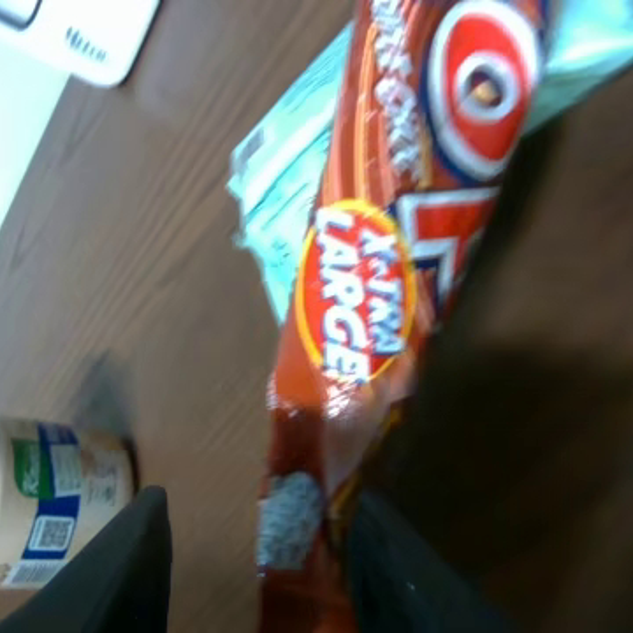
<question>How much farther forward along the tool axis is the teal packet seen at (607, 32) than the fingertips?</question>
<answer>5.9 centimetres.</answer>
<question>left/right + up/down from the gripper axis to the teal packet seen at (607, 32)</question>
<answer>7.3 centimetres right / 7.4 centimetres up.</answer>
